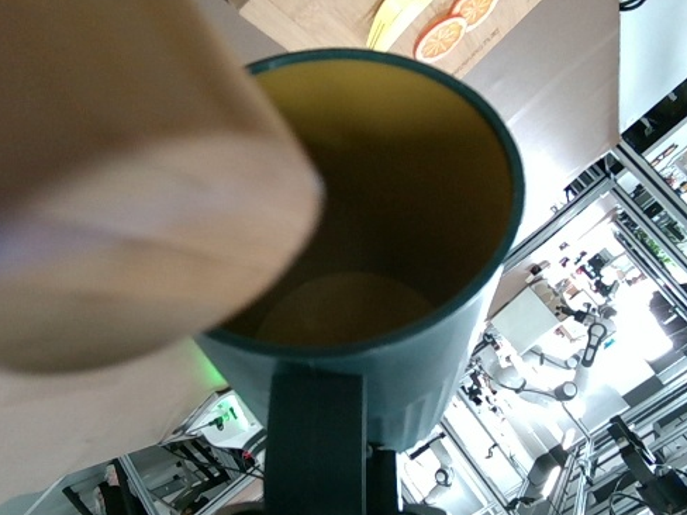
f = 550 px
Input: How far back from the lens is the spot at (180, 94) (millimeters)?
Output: Its depth is about 139 mm.
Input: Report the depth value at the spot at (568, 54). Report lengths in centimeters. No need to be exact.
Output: About 82 cm.
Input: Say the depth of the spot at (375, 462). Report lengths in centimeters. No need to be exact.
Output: The camera is 14 cm from the spot at (375, 462).
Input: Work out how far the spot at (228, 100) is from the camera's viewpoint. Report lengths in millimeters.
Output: 140 mm.
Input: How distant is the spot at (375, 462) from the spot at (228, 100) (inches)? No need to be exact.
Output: approx 4 in
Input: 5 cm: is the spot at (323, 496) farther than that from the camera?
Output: yes
